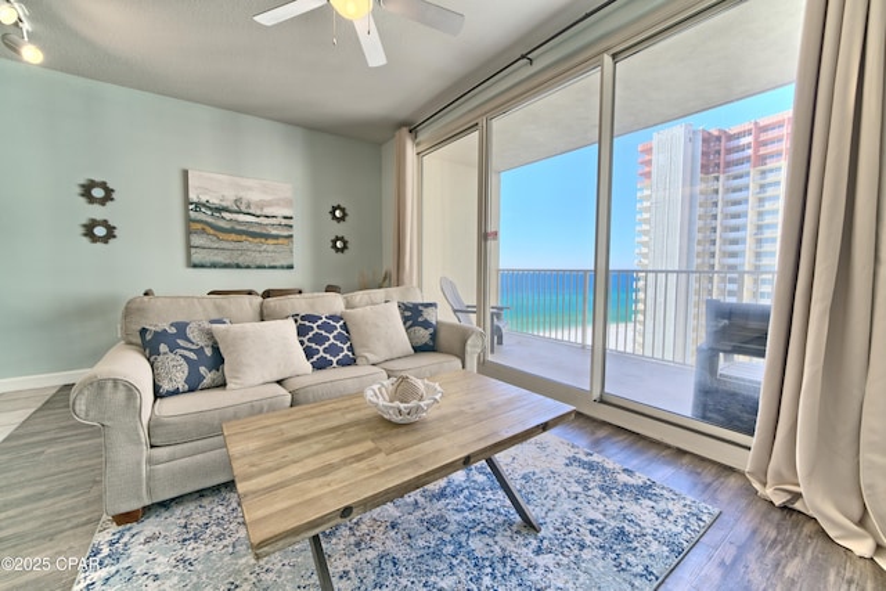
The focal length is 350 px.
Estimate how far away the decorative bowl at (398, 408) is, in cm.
125.1
